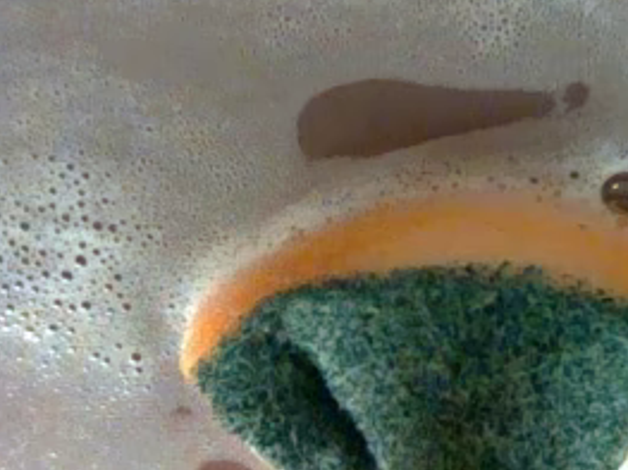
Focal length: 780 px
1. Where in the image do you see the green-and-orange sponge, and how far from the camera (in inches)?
(x=466, y=373), 3.1 inches
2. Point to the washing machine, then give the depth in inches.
I don't see a washing machine.
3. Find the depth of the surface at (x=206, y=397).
3.8 inches
